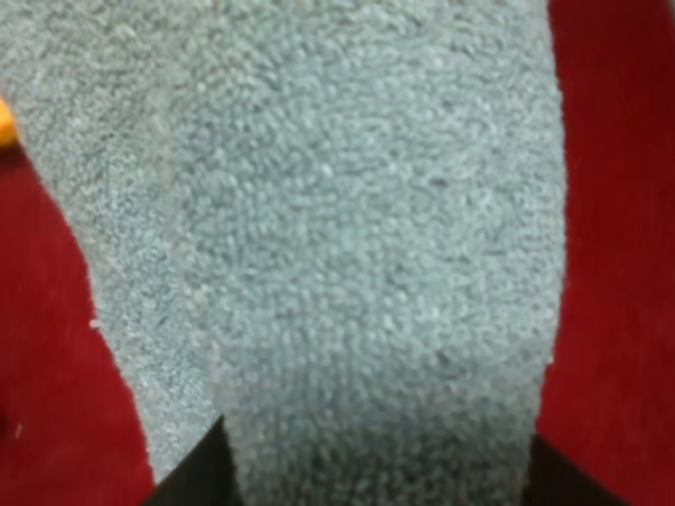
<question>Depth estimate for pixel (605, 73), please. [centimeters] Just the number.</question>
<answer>32.1</answer>
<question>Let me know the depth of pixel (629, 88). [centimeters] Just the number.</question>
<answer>32.4</answer>
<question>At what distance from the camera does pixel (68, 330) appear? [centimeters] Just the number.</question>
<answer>29.9</answer>
